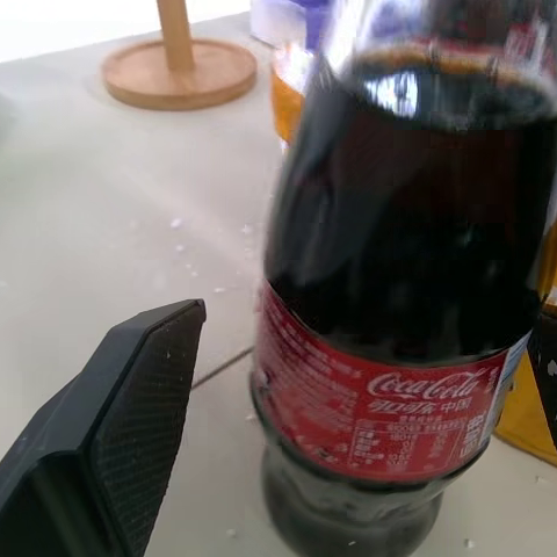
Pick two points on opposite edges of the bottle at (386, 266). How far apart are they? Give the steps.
Real size ≈ 5.1 cm
Edge pixels: (267, 245), (545, 296)
Apparent size = √((545 − 267)² + (296 − 245)²) = 283 px
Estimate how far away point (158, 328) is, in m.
0.079
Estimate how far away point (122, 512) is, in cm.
6.2
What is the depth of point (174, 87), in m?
0.360
